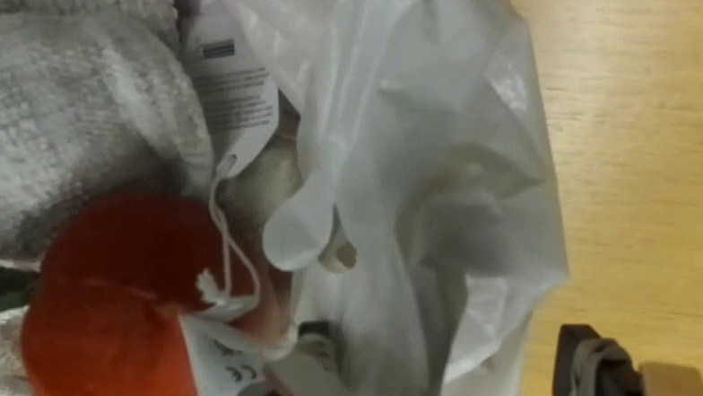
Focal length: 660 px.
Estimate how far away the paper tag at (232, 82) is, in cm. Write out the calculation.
Physical size ≈ 4.8 cm
Endpoints: (204, 3), (258, 153)
Size in pixels = sqrt((258 - 204)^2 + (153 - 3)^2) = 159 px
Distance from the camera = focal length * physical size / size in pixels = 660 * 4.8 / 159 = 19.9 cm
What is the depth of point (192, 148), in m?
0.199
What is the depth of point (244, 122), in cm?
21.0
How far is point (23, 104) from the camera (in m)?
0.174
